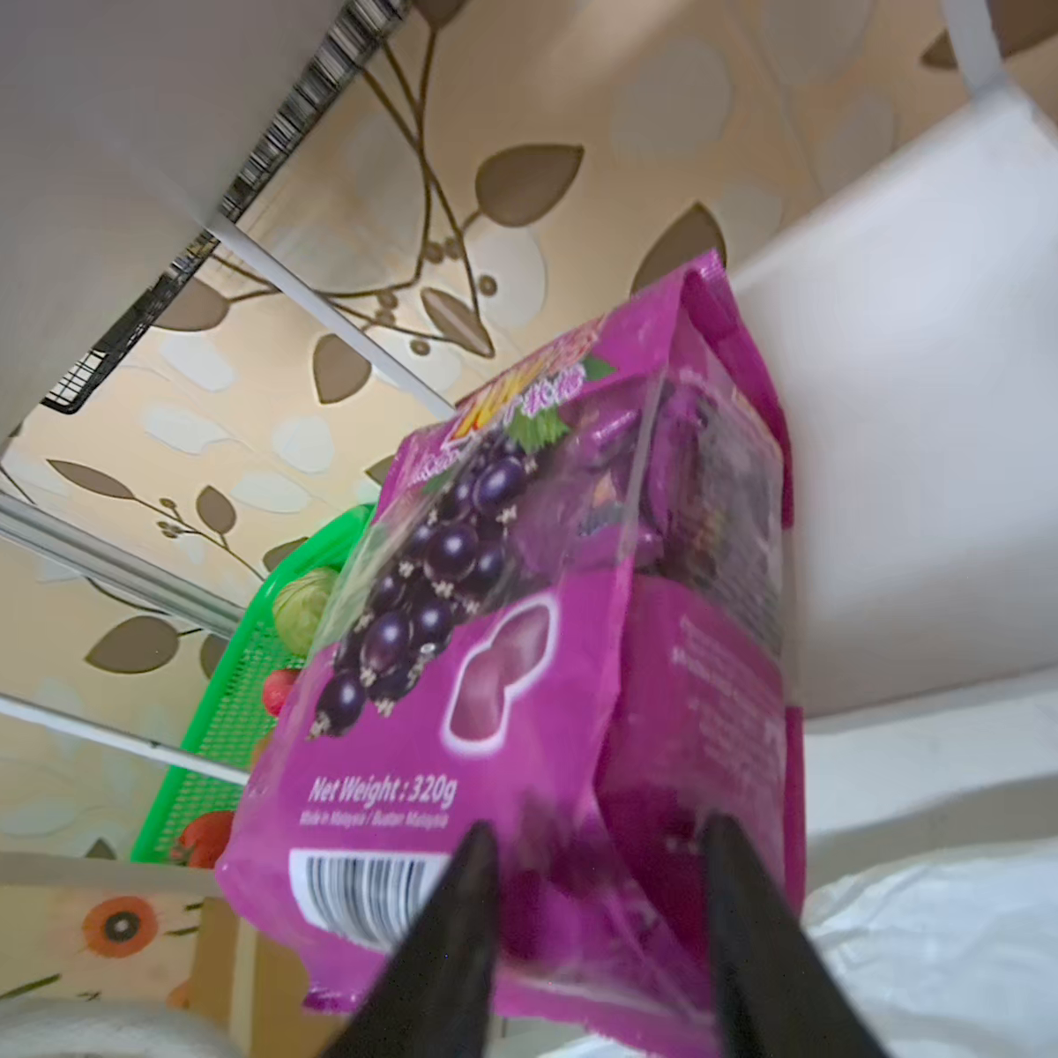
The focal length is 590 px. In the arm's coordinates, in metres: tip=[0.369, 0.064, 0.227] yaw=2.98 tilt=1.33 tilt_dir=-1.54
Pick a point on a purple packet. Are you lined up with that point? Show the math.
Purple packet: pixel (543, 681)
Where the gripper would land if lowered vertically: (597, 852)
Error right in the image ≈ 0.001 m
Error up in the image ≈ 0.020 m
Image right, in the arm's axes = (cos(yaw), sin(yaw)) = (cos(2.98), sin(2.98)) = (-0.987, 0.161)
Image up, in the arm's axes = (-sin(yaw), cos(yaw)) = (-0.161, -0.987)
Move = error right × image right + error up × image up = 0.001 × (-0.987, 0.161) + 0.020 × (-0.161, -0.987) = (-0.004, -0.020) m
Goal = tip + move = (0.369, 0.064) + (-0.004, -0.020) = (0.365, 0.044) m
Distance to move = √((-0.004)² + (-0.020)²) = 0.02040 m
Lined up (within 0.02 m)? 0.02040 ≥ 0.02, so no
